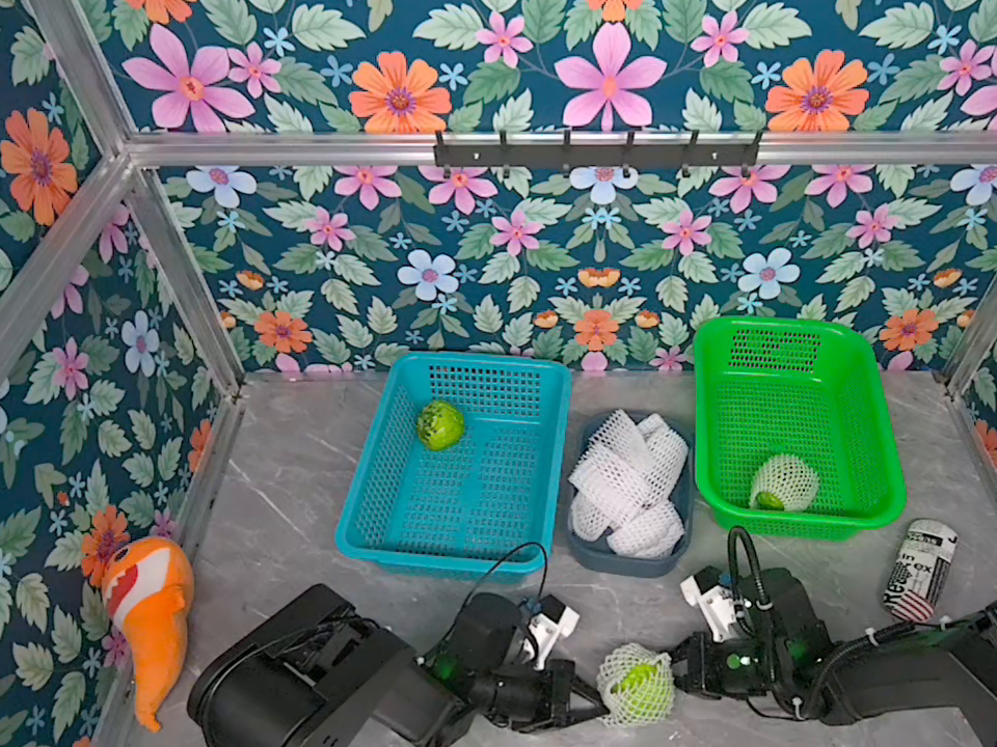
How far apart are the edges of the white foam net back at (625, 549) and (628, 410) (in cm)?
19.7
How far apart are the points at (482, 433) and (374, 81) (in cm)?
48.7
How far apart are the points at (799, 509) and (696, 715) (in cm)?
29.8
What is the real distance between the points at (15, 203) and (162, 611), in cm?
46.5
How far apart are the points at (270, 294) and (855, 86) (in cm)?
84.0
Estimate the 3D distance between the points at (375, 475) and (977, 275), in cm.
91.3
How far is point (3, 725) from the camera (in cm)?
77.9
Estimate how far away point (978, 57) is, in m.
0.878
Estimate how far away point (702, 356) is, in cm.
114.6
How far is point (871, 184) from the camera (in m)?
1.010
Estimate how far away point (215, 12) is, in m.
0.835
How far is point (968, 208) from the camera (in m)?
1.031
